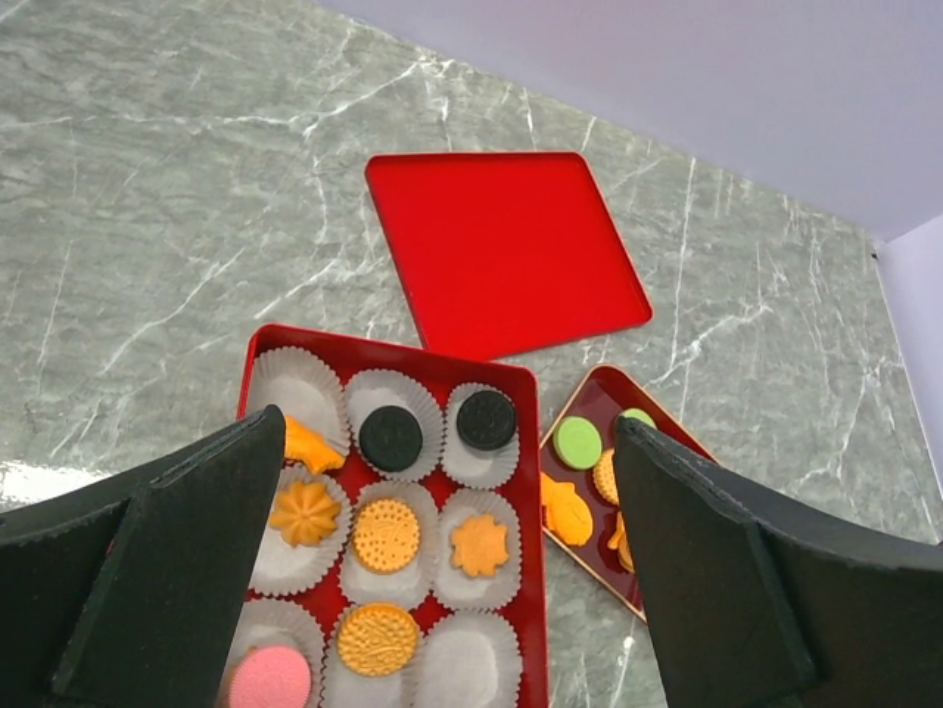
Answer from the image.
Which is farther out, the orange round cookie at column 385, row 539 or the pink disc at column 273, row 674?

orange round cookie

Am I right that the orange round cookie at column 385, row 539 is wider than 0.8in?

Yes

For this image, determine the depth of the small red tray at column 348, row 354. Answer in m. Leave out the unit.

0.40

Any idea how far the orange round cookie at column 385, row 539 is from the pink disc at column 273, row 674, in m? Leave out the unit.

0.10

